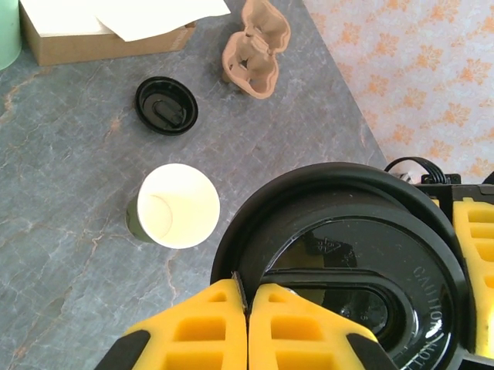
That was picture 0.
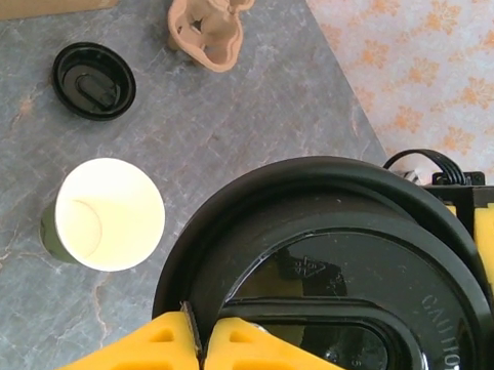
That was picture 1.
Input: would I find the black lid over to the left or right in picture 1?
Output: left
